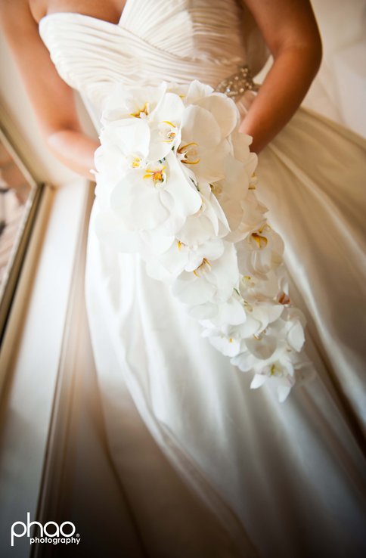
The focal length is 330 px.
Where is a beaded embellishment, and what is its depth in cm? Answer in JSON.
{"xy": [237, 83], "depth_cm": 73.0}
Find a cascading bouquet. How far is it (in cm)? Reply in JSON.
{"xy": [199, 221], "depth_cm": 40.9}
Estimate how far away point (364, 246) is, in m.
0.66
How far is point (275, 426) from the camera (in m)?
0.70
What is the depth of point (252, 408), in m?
0.70
